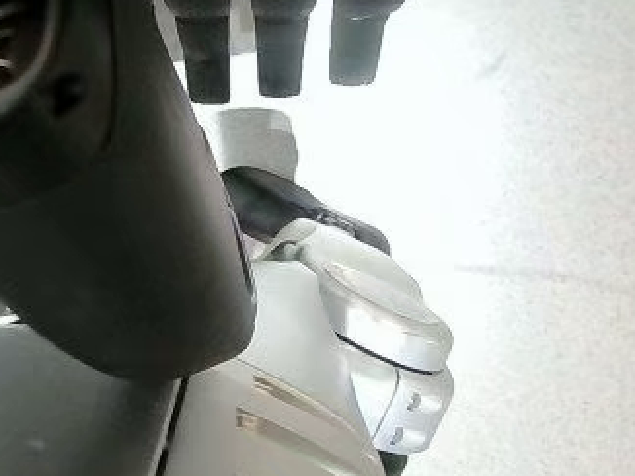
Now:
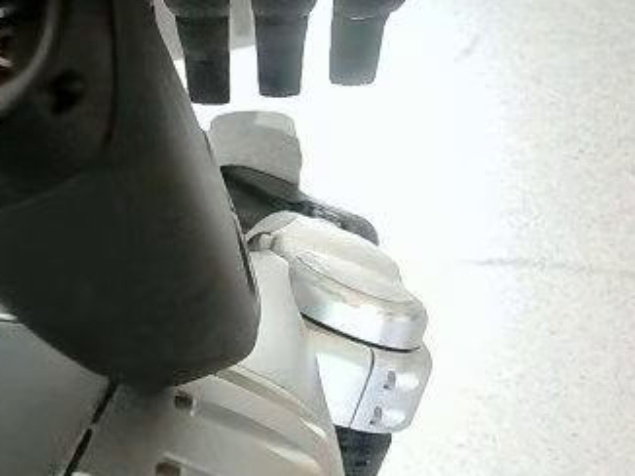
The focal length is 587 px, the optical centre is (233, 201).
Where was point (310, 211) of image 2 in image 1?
[324, 219]
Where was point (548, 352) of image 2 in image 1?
[553, 375]
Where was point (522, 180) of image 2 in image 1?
[540, 202]
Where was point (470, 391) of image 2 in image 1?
[472, 408]
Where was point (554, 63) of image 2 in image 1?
[579, 86]
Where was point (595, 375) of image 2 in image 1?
[598, 401]
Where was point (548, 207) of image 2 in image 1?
[563, 231]
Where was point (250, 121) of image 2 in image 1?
[269, 125]
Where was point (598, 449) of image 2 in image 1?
[597, 475]
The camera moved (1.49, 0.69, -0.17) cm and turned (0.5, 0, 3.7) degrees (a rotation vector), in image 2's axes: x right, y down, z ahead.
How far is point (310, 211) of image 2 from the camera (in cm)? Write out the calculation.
In image 1: (324, 219)
Lens distortion: small
Corrected for the turn = (324, 219) rotated by (-0.5, 0, -3.7) degrees = (325, 218)
Parallax in x = 325 - 310 = 15 px
Pixels from centre = 325 - 233 = 92 px
Depth = (focal length × move right - pixels from centre × move ahead) / parallax = (587 × 1.49 - 92 × (-0.17)) / 15 = (874.63 - (-15.64)) / 15 = 890.27 / 15 = 59.4 cm
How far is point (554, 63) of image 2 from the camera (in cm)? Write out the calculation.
In image 1: (579, 86)
Lens distortion: small
Corrected for the turn = (579, 86) rotated by (-0.5, 0, -3.7) degrees = (570, 69)
Parallax in x = 570 - 554 = 16 px
Pixels from centre = 570 - 233 = 337 px
Depth = (focal length × move right - pixels from centre × move ahead) / parallax = (587 × 1.49 - 337 × (-0.17)) / 16 = (874.63 - (-57.29)) / 16 = 931.92 / 16 = 58.2 cm
